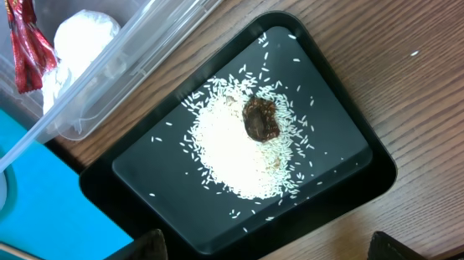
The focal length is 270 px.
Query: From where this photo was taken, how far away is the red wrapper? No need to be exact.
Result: ~9 inches
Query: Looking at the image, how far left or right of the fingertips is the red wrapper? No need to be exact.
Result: 8 inches to the left
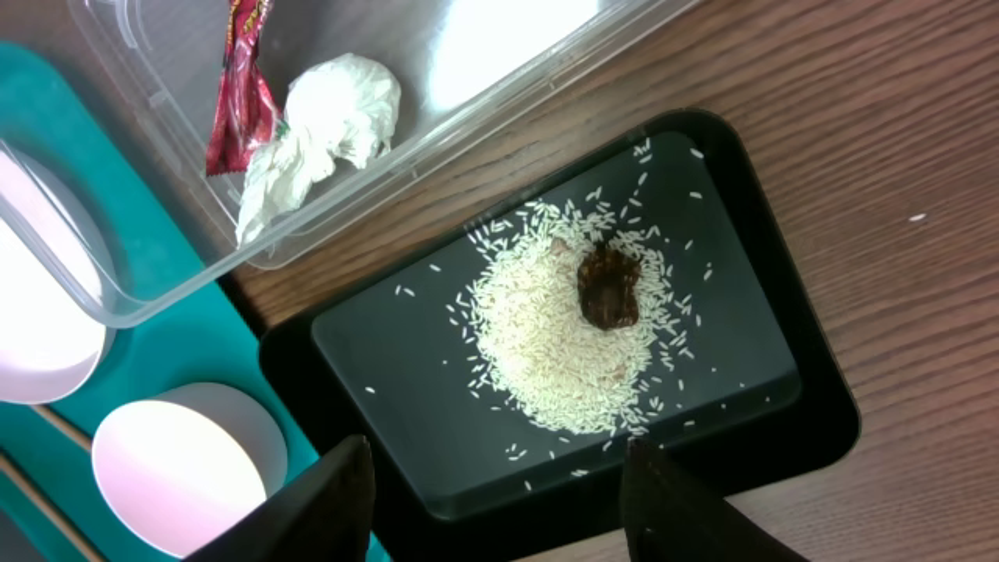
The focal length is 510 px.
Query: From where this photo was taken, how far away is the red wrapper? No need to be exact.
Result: ~10 inches
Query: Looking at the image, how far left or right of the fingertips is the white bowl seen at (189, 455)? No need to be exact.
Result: 7 inches to the left
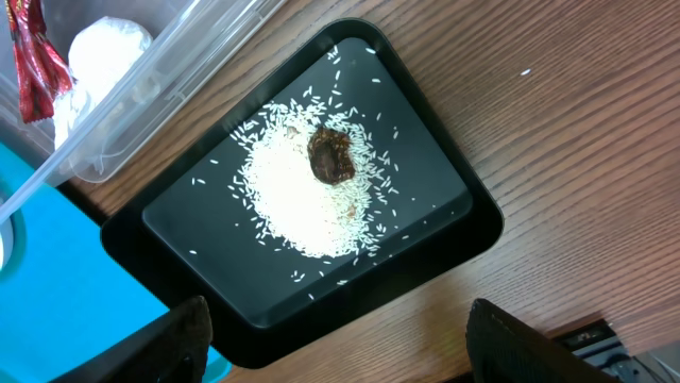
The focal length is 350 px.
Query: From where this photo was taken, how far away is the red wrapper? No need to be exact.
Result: ~9 inches
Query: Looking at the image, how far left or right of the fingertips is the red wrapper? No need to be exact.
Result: 8 inches to the left
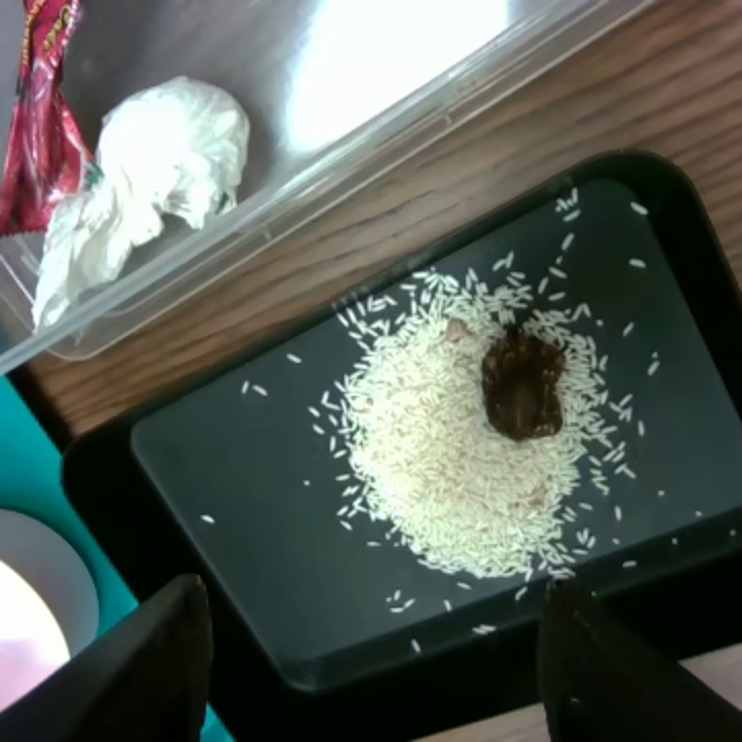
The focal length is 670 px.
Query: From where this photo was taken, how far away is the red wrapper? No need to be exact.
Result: ~10 inches
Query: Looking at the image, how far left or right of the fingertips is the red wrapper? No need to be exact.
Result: 5 inches to the left
